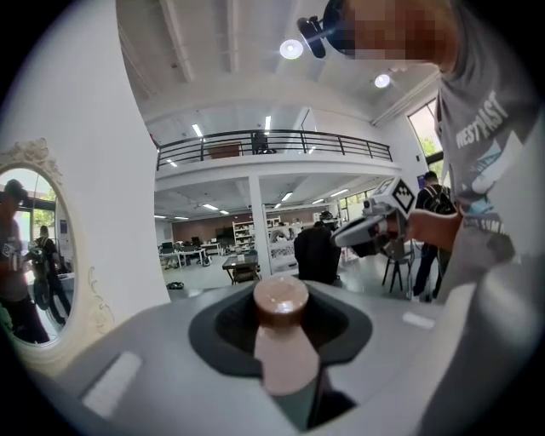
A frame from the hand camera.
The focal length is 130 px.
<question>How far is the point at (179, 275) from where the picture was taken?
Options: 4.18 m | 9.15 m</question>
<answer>4.18 m</answer>
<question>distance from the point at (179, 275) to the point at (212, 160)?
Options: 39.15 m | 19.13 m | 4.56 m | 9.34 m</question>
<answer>4.56 m</answer>
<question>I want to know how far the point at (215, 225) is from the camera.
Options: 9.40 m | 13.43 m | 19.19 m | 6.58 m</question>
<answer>6.58 m</answer>
